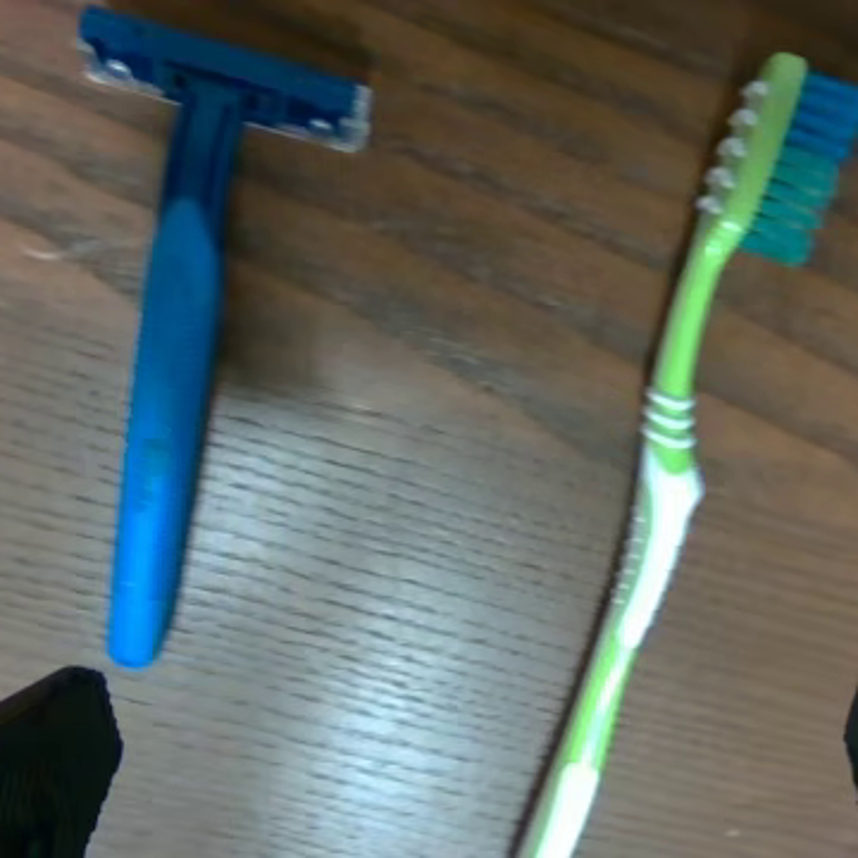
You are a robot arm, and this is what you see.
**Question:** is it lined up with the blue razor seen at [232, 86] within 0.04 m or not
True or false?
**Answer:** false

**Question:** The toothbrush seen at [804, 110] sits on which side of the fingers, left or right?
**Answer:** Right.

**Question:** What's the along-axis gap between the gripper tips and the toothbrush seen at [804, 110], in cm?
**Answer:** Roughly 5.9 cm ahead of the tips.

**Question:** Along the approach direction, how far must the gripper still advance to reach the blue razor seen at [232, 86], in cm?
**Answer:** 5.2 cm.

